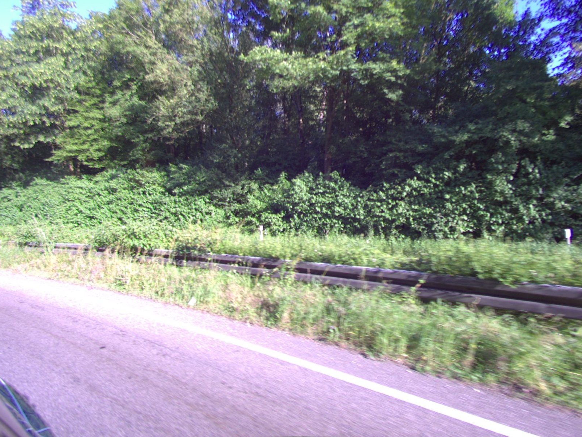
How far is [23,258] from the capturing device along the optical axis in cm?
1093

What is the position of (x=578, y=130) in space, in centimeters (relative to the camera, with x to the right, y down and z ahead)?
(1166, -344, 1435)

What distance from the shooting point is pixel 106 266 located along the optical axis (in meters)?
8.66

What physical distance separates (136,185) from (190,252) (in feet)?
77.2

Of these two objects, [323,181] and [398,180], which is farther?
[323,181]

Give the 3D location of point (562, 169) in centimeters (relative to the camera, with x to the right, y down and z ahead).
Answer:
(947, -165, 1239)

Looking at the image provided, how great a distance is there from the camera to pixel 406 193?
15661 millimetres

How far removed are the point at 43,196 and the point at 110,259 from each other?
105ft

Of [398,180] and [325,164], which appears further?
[325,164]

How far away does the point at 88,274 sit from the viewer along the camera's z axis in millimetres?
8590

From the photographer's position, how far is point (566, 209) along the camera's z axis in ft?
38.9

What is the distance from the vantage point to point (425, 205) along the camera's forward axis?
50.1ft

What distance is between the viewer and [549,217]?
1209 centimetres

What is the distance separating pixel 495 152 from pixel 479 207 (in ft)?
9.20

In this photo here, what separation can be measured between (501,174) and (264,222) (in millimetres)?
13016

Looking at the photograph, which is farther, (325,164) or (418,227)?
(325,164)

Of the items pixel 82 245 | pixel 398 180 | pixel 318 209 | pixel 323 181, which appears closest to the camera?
pixel 82 245

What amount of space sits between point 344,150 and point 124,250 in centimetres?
1450

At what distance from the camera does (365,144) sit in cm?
2138

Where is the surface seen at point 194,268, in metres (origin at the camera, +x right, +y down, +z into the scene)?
(-2.20, 1.12, 8.38)

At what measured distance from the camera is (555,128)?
14.3 meters

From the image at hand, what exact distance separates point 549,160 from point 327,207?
31.3 ft

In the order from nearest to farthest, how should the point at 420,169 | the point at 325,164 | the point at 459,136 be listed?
the point at 459,136, the point at 420,169, the point at 325,164
